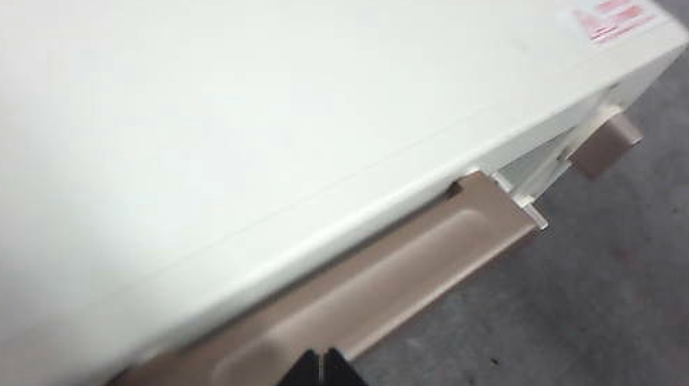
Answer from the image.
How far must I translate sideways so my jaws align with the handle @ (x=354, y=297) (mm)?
8 mm to the right
